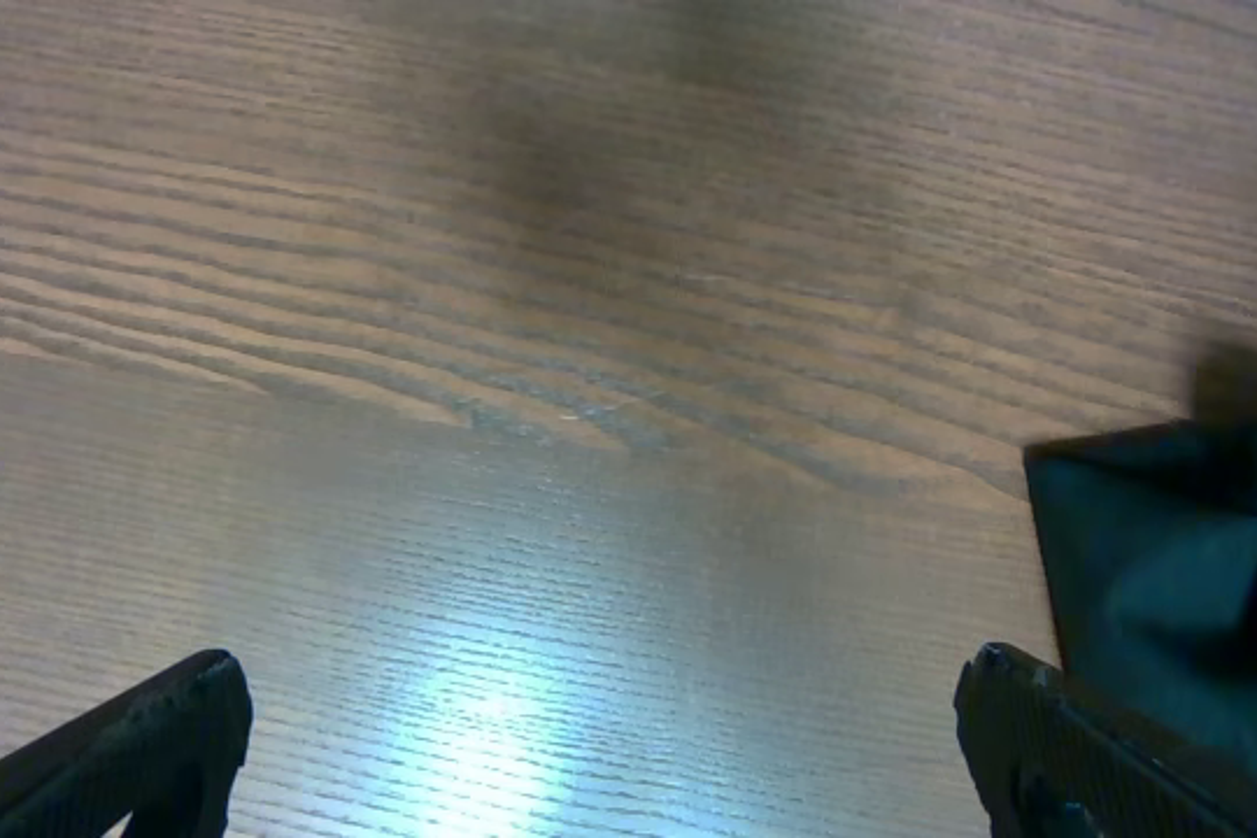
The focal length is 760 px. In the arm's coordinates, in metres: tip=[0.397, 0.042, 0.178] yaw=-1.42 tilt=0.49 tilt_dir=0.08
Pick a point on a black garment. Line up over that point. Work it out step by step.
Black garment: at (1197, 592)
Where the gripper would land: (585, 528)
Offset right in the image ≈ 0.202 m
Offset up in the image ≈ -0.017 m
Image right, in the arm's axes = (cos(yaw), sin(yaw)) = (cos(-1.42), sin(-1.42)) = (0.150, -0.989)
Image up, in the arm's axes = (-sin(yaw), cos(yaw)) = (0.989, 0.150)
Move = offset right × image right + offset up × image up = 0.202 × (0.150, -0.989) + (-0.017) × (0.989, 0.150) = (0.013, -0.202) m
New position = tip + move = (0.397, 0.042) + (0.013, -0.202) = (0.410, -0.160) m
Distance to move = √(0.013² + (-0.202)²) = 0.202 m
Lined up before the move (within 0.02 m)? 0.202 ≥ 0.02, so no
